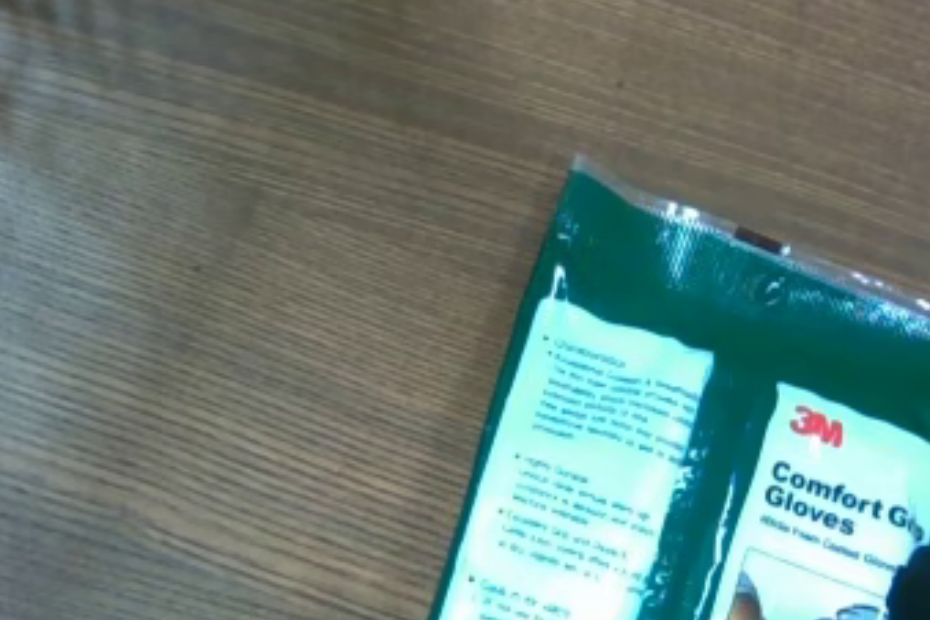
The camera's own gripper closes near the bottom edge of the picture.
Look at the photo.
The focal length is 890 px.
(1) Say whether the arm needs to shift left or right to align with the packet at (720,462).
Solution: Right, no doubt.
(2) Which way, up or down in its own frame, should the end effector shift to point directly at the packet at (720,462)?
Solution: Move down.
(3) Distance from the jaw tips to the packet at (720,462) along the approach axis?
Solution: The packet at (720,462): 12.6 centimeters.
